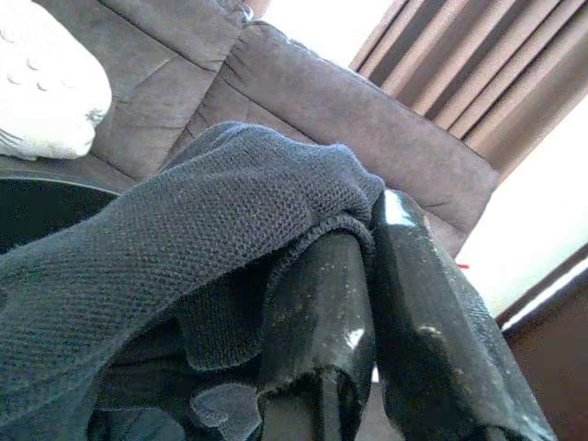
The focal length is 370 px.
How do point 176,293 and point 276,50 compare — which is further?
point 276,50

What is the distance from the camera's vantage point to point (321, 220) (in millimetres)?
69

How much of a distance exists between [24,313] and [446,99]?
1.164 m

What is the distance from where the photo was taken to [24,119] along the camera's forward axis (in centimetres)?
60.1

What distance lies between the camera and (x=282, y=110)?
2.914 ft

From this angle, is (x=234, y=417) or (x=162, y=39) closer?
(x=234, y=417)

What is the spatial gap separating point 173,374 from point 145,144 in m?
0.827

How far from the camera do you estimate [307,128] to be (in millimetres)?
901

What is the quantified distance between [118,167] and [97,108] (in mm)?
180

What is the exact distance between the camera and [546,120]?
40.55 inches

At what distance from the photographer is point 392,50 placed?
3.394ft

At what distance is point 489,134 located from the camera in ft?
3.494

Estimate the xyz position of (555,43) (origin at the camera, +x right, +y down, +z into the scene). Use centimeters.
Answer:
(66.5, -43.4, 93.3)

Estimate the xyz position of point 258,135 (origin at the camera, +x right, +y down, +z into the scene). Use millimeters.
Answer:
(-8, -18, 85)

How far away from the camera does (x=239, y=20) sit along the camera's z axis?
33.47 inches

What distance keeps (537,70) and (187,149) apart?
1.142 m

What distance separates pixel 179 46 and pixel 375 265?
88.9 centimetres

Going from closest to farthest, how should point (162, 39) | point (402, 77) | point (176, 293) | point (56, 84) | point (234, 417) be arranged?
1. point (176, 293)
2. point (234, 417)
3. point (56, 84)
4. point (162, 39)
5. point (402, 77)

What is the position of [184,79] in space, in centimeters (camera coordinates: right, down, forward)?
(-24.9, -30.7, 83.7)

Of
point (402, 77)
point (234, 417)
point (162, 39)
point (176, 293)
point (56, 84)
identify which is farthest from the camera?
point (402, 77)

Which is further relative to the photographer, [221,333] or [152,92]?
[152,92]

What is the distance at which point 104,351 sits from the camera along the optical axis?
0.062m
